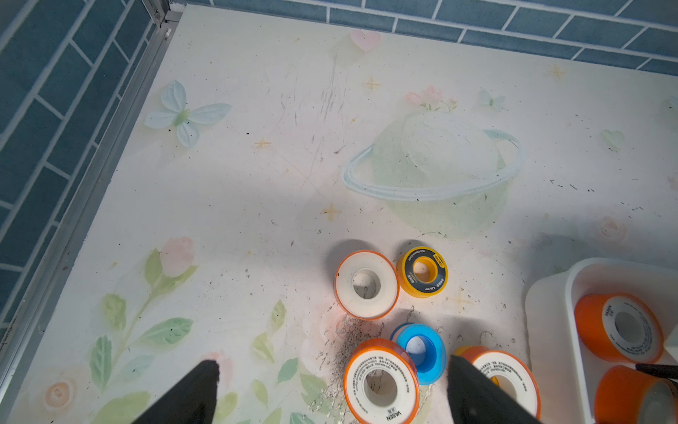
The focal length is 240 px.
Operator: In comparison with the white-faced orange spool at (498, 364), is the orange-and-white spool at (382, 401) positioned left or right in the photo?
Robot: Left.
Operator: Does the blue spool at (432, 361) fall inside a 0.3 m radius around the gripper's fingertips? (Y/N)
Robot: Y.
